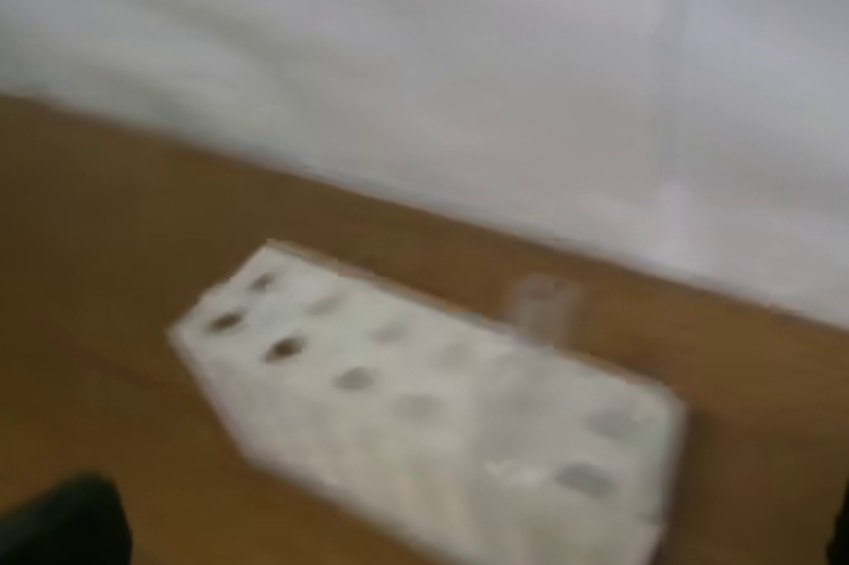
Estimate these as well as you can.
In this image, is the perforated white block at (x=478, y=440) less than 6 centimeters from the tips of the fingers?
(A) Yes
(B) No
B

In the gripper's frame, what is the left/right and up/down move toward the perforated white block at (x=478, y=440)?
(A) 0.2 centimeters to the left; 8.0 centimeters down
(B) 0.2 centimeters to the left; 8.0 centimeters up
A

